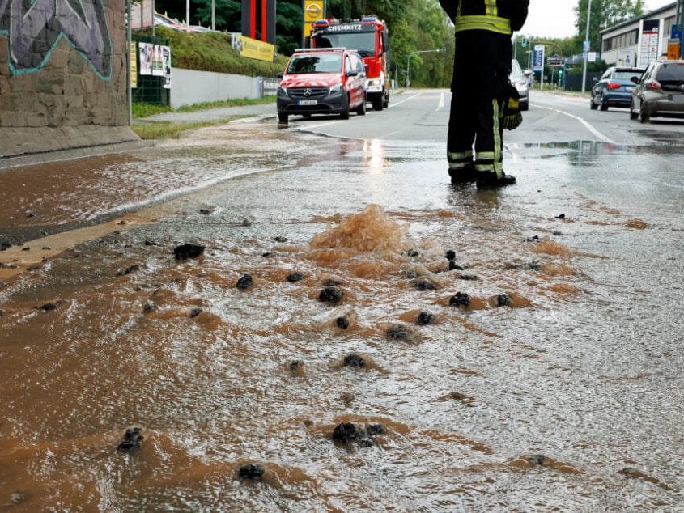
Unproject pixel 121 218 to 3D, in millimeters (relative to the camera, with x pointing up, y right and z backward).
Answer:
(280, -1641, -6172)

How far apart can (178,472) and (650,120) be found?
23.4 m

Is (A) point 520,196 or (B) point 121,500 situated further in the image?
(A) point 520,196

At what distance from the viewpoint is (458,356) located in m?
3.01

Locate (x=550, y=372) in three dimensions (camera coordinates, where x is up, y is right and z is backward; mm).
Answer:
(-399, 717, -2851)

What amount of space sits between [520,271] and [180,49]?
98.6ft

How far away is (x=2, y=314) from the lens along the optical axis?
352 centimetres

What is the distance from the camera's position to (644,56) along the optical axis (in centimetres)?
5197

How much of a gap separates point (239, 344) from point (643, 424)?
1.47 m

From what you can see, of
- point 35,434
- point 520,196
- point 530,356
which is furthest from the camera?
point 520,196

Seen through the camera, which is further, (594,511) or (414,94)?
(414,94)

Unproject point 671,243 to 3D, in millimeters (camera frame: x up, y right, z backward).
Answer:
(85, 2093, -5280)

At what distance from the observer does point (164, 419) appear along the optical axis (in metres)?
2.45

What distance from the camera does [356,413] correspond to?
2.48 m

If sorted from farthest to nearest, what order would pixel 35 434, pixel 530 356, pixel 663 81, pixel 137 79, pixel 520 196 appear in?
pixel 137 79
pixel 663 81
pixel 520 196
pixel 530 356
pixel 35 434

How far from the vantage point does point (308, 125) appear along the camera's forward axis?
69.9 feet

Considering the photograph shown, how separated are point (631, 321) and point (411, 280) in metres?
1.05

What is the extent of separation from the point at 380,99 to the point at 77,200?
81.1 feet

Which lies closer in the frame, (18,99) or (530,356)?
(530,356)

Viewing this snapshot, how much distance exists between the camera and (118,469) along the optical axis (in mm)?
2132

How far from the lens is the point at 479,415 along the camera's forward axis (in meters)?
2.48

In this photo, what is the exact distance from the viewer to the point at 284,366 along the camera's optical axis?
2.89 metres

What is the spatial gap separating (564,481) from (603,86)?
31.8m
